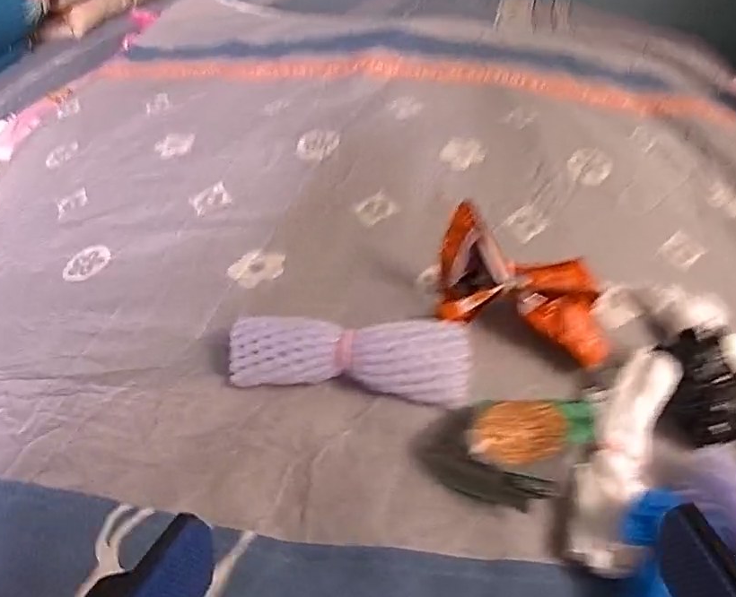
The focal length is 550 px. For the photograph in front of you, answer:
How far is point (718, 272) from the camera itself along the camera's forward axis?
16.94 inches

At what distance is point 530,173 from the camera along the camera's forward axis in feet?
1.719

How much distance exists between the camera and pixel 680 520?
0.301ft

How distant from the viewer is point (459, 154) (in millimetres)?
551

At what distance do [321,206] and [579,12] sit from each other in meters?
1.233

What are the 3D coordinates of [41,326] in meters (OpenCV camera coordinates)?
(-0.266, 0.015, 0.391)

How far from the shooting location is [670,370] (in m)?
0.302

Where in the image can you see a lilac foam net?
[348, 357]

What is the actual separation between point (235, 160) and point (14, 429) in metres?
0.347

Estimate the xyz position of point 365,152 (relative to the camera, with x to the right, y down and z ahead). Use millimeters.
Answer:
(-4, -151, 557)

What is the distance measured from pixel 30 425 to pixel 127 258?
0.183m

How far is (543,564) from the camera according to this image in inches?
9.73

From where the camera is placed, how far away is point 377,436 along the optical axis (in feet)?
1.044

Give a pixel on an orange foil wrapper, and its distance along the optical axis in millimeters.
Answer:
[514, 289], 365 millimeters

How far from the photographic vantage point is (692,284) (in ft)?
1.378

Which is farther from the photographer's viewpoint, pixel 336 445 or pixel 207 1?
pixel 207 1

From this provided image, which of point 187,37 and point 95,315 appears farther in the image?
point 187,37

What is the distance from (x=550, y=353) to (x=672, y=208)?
25.2cm

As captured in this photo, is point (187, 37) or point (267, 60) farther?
point (187, 37)
